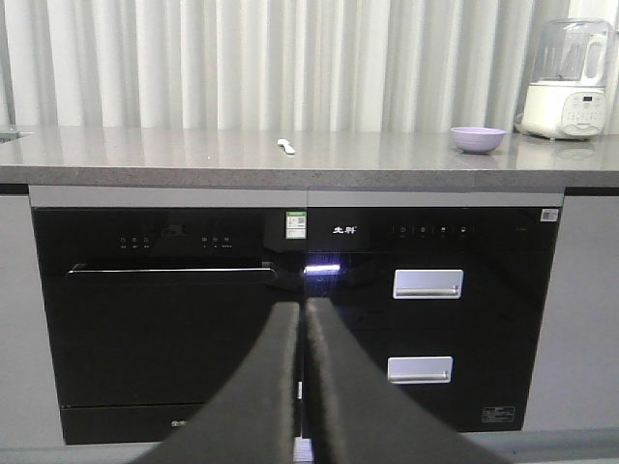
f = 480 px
- the surface at (590,310) → the surface at (170,423) length: 1.08 m
- less depth (the surface at (371,240) vs the surface at (487,98)): The surface at (371,240)
- nearer item, the surface at (100,119) vs the surface at (590,310): The surface at (590,310)
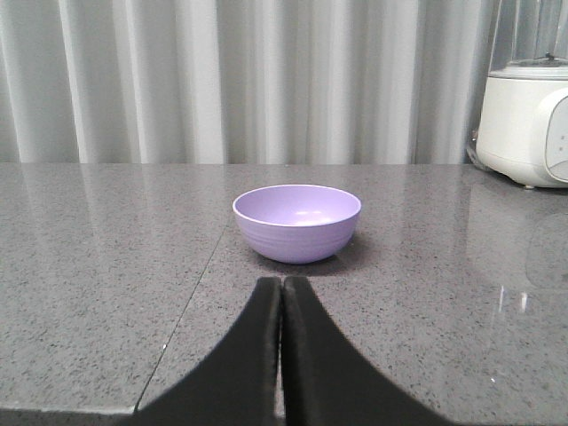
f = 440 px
- the surface at (176,154) → the surface at (227,264) length: 0.52 m
- less depth (the surface at (276,118) vs the surface at (247,355)): The surface at (247,355)
- nearer item, the surface at (311,283) vs the surface at (176,154): The surface at (311,283)
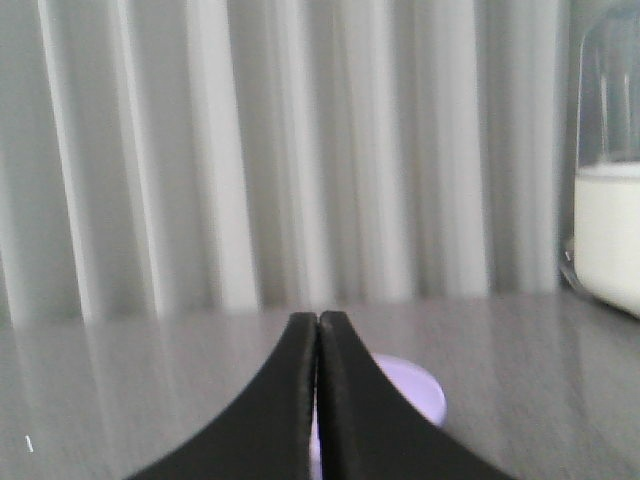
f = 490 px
- the surface at (109,147) → the surface at (356,314) length: 0.48 m
- less depth (the surface at (366,457) vs the surface at (517,201)): The surface at (366,457)
- nearer item, the surface at (529,352) vs the surface at (283,232): The surface at (529,352)
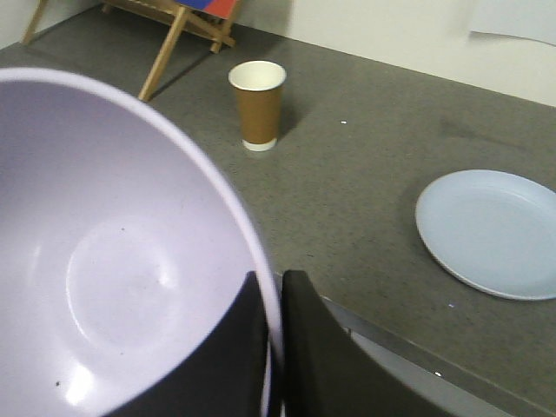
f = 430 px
- the surface at (281,166) → the surface at (375,376) length: 0.68 m
- less depth (the surface at (400,208) vs the surface at (40,149)): The surface at (40,149)
- nearer item, the surface at (517,275) vs the surface at (375,376): The surface at (375,376)
